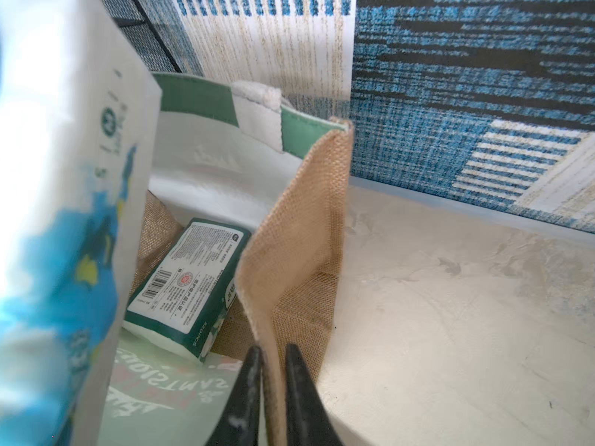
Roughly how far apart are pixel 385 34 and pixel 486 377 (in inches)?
12.51

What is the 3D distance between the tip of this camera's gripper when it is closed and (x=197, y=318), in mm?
175

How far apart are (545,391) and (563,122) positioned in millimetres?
228

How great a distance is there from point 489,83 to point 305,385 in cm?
28.4

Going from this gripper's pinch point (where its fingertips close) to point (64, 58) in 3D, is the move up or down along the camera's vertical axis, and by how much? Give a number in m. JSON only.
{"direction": "up", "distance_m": 0.087}

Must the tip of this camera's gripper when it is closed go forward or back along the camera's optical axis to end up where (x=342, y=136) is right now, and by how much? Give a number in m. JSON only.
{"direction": "forward", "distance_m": 0.028}

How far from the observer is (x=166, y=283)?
0.852ft

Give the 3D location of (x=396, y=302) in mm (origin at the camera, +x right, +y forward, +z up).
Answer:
(112, 301, -85)

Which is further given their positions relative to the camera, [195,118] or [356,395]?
[356,395]

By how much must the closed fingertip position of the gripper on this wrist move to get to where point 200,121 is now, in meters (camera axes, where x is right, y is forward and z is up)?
(-0.064, 0.084, 0.120)

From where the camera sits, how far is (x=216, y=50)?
312 millimetres

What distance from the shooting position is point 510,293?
0.959ft

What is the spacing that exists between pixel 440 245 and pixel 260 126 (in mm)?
270

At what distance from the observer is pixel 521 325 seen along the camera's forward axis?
0.279 metres

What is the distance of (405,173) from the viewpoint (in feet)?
1.196

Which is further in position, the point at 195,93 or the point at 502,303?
the point at 502,303

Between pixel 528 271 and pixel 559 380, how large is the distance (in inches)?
3.81

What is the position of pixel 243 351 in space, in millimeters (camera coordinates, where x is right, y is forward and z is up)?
(-64, 289, -140)

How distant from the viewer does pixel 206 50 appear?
0.316 metres

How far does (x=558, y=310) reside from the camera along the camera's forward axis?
11.06 inches

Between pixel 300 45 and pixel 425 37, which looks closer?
pixel 425 37

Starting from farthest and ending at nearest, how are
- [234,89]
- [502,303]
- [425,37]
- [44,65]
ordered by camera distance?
[502,303], [425,37], [234,89], [44,65]

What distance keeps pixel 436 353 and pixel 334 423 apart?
125 mm

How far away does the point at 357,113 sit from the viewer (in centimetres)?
31.5

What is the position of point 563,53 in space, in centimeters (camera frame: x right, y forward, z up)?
(19.7, 20.7, 11.8)

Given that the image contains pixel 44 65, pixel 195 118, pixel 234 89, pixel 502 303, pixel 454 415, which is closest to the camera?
pixel 44 65

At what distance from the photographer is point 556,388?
256 mm
